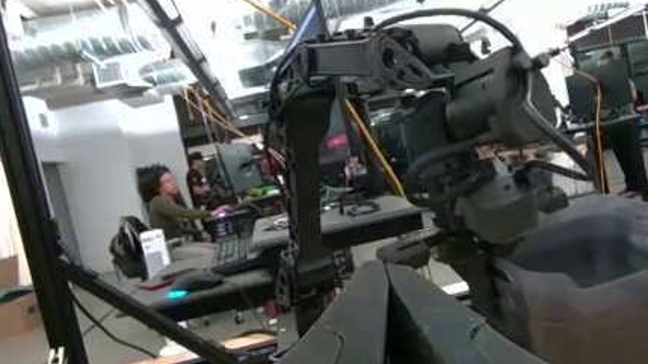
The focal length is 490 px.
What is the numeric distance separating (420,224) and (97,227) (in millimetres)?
4520

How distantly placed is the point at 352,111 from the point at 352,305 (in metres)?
1.110

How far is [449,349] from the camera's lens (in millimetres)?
65

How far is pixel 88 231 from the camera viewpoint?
4917 millimetres

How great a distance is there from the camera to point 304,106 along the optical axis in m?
0.650

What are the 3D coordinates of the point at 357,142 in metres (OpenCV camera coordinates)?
(0.081, -0.094, 1.183)

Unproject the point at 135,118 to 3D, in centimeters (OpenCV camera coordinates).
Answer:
(-192.5, -64.7, 510.1)

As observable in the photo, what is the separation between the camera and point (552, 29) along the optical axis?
4.806 m

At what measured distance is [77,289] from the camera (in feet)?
2.481

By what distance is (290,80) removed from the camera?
2.101 ft

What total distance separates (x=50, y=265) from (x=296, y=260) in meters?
0.359

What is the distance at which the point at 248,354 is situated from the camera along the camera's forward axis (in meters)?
0.765

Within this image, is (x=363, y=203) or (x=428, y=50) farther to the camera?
(x=363, y=203)

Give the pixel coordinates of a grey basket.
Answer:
(603, 275)

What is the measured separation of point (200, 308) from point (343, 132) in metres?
0.522

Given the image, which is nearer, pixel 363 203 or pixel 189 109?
pixel 363 203

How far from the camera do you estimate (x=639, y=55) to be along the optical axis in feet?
14.507

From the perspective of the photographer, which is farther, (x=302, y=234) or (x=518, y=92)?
(x=302, y=234)
